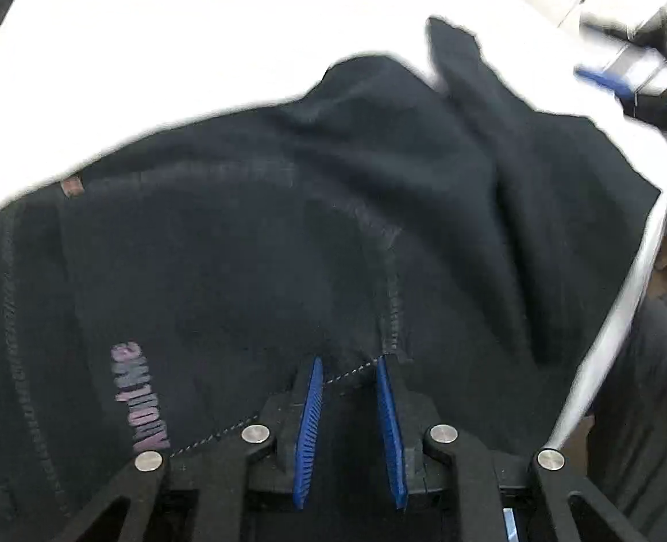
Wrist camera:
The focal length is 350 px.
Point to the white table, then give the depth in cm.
(x=185, y=49), 27.9cm

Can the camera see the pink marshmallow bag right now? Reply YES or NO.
NO.

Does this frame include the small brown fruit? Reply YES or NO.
NO.

